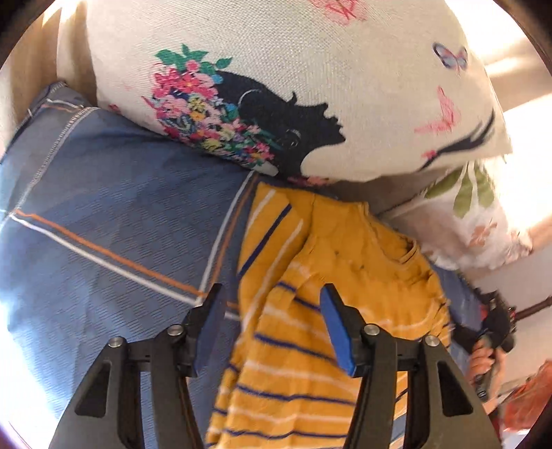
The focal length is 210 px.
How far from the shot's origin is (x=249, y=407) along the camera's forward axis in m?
0.129

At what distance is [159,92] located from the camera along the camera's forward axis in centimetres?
13.0

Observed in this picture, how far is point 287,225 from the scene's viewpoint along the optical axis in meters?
0.214

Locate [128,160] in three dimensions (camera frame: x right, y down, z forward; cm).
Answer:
(-14.3, -6.4, 16.6)

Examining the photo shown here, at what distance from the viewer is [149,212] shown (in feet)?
0.538

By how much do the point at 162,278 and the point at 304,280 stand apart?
12.5 centimetres

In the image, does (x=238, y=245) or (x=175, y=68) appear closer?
(x=175, y=68)

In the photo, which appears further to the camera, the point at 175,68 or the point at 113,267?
the point at 113,267

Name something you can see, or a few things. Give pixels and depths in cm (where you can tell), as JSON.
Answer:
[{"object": "blue bedspread", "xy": [102, 214], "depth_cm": 14.0}, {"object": "cream cushion", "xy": [310, 85]}, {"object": "white leaf-print pillow", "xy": [477, 221]}]

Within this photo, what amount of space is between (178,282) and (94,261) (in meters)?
0.077

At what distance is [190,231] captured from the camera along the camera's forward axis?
0.580ft

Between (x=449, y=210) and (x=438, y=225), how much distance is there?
39 millimetres

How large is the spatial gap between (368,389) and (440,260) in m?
0.415

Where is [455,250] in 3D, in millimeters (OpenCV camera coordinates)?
(316, 42, 277)

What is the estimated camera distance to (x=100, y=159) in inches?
5.88

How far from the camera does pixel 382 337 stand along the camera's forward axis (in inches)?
2.63

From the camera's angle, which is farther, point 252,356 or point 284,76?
point 252,356

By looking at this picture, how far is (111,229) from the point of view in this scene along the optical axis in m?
0.142
